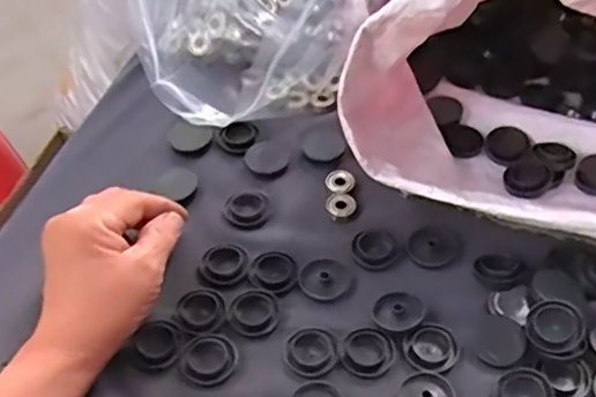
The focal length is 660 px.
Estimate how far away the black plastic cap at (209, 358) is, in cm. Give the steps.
Endpoints: (180, 361), (238, 361)
True size ≈ 3.6 cm
Size in pixels = 238 - 180 = 58 px
Distance from the camera = focal length × true size / size in pixels = 660 × 3.6 / 58 = 41.0 cm
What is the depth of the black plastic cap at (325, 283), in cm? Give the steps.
Endpoints: (298, 281), (353, 281)
True size ≈ 3.7 cm
Size in pixels = 353 - 298 = 55 px
Distance from the camera = focal length × true size / size in pixels = 660 × 3.7 / 55 = 44.4 cm
